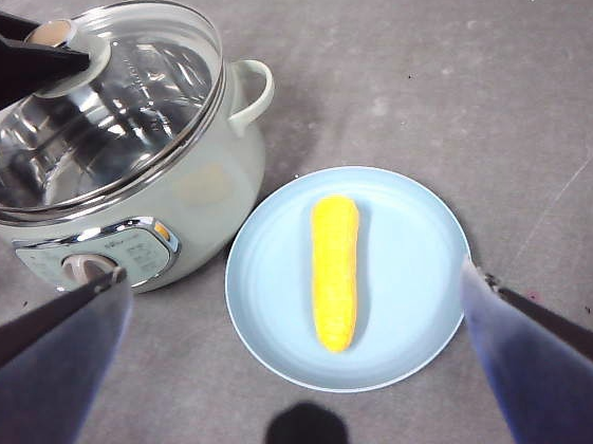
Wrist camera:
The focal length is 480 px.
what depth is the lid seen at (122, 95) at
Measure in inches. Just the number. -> 19.4
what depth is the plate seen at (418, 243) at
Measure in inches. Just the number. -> 16.1
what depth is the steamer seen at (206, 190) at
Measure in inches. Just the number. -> 14.9
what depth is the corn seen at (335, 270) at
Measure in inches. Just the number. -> 14.6
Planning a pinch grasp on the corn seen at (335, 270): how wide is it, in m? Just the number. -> 0.035
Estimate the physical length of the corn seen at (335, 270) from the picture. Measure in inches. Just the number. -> 5.2
